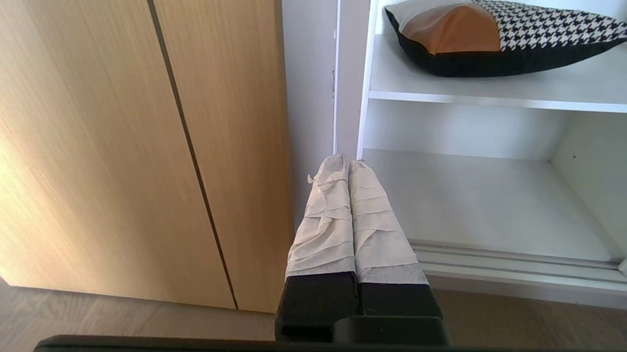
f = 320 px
**Question:** How far from the surface at (96, 197) is the surface at (519, 130)? Reply in plain English.
**Answer:** Best guess: 138.6 cm.

**Question:** The surface at (177, 55): less than 20 cm from camera?
**Answer:** no

**Question:** Can you measure the surface at (177, 55) to the surface at (611, 249)? Reply in plain English.
**Answer:** Looks like 122.0 cm.

**Question:** What is the Euclidean distance between the surface at (577, 201) and the surface at (297, 69)? Reply in plain English.
**Answer:** Approximately 111.7 cm.

